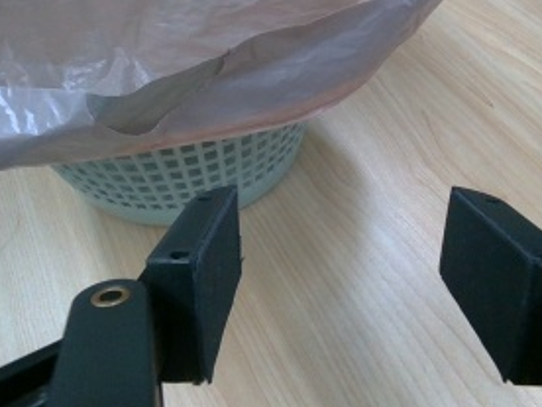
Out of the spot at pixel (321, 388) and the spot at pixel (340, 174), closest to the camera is the spot at pixel (321, 388).
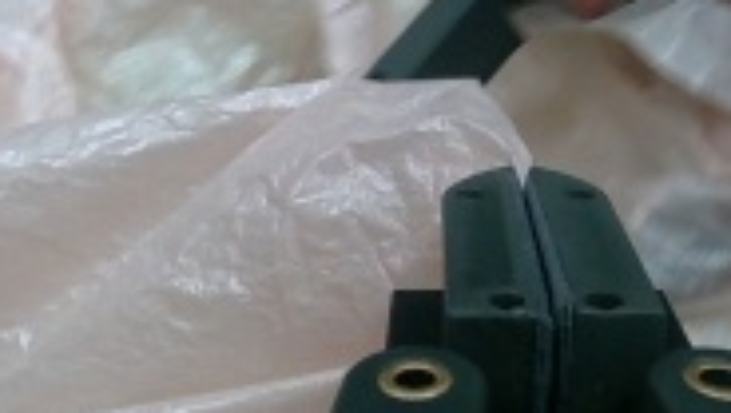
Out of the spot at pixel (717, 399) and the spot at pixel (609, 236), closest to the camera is the spot at pixel (717, 399).
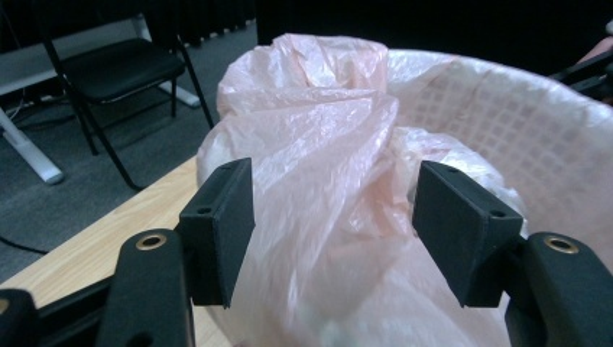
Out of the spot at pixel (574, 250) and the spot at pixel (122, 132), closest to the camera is the spot at pixel (574, 250).
